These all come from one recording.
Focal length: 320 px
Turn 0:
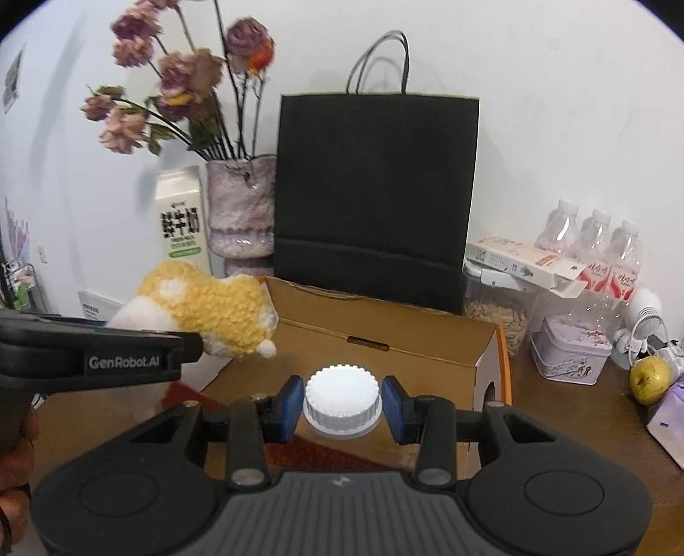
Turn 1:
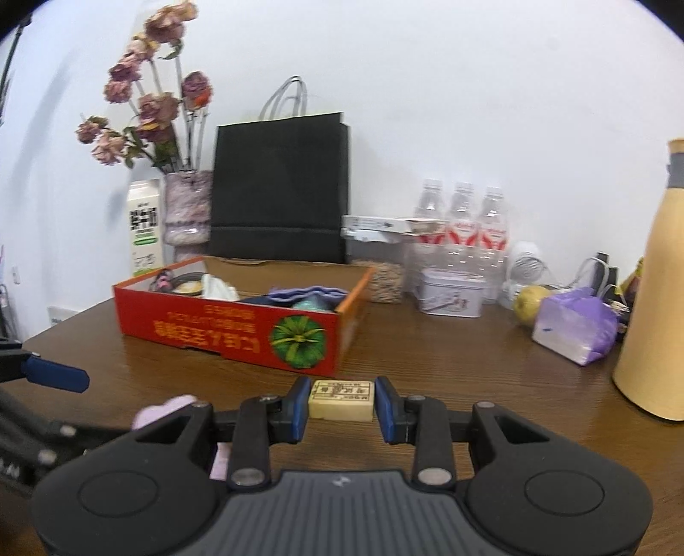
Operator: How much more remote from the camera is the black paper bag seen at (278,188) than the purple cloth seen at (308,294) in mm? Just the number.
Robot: 159
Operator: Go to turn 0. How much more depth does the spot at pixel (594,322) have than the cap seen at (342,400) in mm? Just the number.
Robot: 245
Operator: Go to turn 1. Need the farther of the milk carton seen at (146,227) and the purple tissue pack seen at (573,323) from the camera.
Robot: milk carton
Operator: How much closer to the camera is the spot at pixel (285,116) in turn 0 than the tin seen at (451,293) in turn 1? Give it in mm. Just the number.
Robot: 139
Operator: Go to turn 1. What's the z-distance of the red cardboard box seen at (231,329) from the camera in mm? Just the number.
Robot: 322
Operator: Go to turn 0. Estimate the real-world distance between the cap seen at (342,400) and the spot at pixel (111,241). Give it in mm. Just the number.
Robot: 899
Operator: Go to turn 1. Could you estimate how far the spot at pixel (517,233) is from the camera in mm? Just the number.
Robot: 562
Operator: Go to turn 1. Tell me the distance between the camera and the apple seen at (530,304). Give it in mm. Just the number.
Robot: 427
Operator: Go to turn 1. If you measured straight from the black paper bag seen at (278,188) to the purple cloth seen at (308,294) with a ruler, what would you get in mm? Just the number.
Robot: 258
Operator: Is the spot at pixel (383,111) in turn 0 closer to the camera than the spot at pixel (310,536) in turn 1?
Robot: nope
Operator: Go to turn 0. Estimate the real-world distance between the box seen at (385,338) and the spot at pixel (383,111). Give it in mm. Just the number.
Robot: 284
